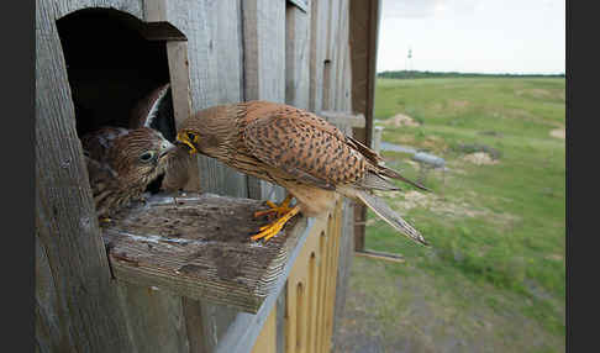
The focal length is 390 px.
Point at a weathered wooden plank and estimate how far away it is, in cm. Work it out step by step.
Position in the image: (199, 248)
Opposite edges: (105, 236), (285, 261)
Size in the image = √((285 - 105)² + (261 - 236)²) = 182 px
True size ≈ 19.0 cm
Distance from the camera = focal length · true size / size in the image = 390 · 19.0 / 182 = 40.7 cm
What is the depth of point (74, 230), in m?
0.358
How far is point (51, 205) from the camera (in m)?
0.333
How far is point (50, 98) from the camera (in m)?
0.324
